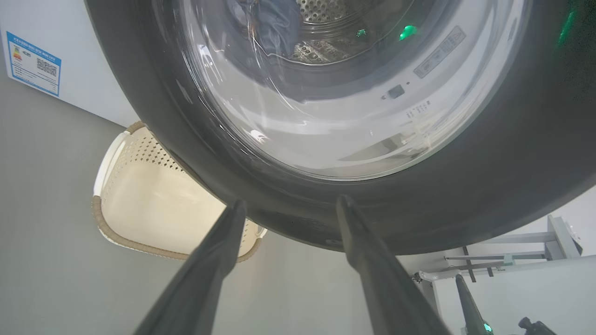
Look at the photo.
> does the spot at pixel (55,302) exceed 60 centimetres in distance from the camera
no
> Could you estimate how far the spot at pixel (136,208) is from the camera? Use cm.
44.0 centimetres
> How far apart, point to point, are the spot at pixel (83,142) and the spot at pixel (78,241)? Use cm.
18.0 centimetres
> Tell me the distance from the viewpoint to the spot at pixel (64,40). Use cm.
26.4 centimetres
> Is the spot at pixel (83,142) more in the foreground than the spot at pixel (78,241)?
no
> Estimate how far from the lens the spot at pixel (100,307) is. Use cm.
33.3 centimetres
